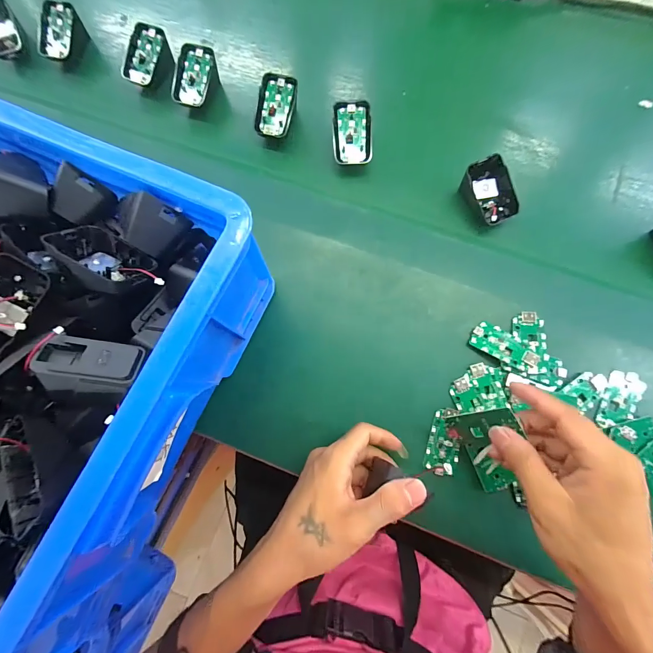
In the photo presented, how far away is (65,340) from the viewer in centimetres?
22.8

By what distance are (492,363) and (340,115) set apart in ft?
1.064

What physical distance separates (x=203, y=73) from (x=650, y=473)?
654 millimetres

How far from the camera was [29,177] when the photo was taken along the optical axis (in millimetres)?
254

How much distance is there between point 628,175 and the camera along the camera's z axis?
618 millimetres

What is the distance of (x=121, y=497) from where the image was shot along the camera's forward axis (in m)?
0.219

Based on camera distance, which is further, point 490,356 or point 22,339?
point 490,356

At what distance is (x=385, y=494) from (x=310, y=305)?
0.202 meters

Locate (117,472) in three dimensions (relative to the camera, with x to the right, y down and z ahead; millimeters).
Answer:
(-129, 90, 205)

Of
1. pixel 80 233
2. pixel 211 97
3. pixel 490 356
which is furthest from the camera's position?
pixel 211 97

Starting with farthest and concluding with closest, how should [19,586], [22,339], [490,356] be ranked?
[490,356] > [22,339] > [19,586]

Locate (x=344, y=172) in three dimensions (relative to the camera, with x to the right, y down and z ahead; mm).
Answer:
(23, -190, 409)

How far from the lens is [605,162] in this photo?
0.630 m

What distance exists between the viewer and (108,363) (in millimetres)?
225

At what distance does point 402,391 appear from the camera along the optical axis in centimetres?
35.2

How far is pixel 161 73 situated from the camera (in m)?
0.432

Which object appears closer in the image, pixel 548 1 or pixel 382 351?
pixel 382 351

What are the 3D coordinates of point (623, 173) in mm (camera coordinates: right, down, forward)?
(556, -287, 619)

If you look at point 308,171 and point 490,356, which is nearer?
point 490,356

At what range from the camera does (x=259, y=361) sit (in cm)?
35.1

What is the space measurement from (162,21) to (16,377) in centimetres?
53.8

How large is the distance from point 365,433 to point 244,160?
348 mm

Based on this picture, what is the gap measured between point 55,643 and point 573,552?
37.5cm
